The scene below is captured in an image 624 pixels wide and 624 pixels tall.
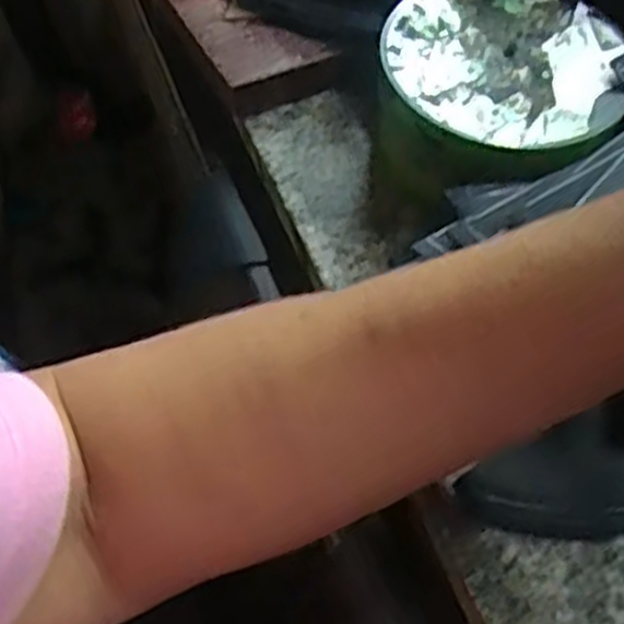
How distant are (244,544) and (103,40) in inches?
47.45

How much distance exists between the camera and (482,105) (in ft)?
1.10

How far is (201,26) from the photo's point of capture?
417 mm

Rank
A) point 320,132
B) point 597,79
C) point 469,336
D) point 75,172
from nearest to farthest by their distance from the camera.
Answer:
1. point 469,336
2. point 597,79
3. point 320,132
4. point 75,172

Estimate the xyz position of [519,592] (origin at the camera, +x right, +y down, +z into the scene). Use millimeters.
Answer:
(67, 90, 283)

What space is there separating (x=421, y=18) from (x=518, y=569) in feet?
0.73

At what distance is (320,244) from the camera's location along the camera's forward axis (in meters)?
0.36

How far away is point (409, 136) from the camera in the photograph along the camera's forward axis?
0.35 metres

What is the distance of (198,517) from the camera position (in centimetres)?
27.1

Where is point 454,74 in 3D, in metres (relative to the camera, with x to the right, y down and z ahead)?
(0.057, -0.095, 0.345)

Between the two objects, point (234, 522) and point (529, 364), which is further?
point (234, 522)

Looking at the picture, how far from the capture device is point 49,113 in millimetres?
1388

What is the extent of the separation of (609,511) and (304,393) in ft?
0.40

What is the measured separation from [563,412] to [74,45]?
1.23 metres

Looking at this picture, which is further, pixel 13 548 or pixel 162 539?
pixel 162 539

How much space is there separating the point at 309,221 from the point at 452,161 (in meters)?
0.07

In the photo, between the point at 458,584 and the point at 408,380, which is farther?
the point at 458,584

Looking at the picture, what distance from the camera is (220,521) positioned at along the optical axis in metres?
0.27

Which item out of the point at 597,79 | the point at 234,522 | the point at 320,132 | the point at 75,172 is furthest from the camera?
the point at 75,172

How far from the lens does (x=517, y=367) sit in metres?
0.24

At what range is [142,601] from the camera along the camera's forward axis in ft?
0.97

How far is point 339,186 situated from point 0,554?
21.2cm

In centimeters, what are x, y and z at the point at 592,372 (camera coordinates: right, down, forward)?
(7.7, 1.6, 24.0)
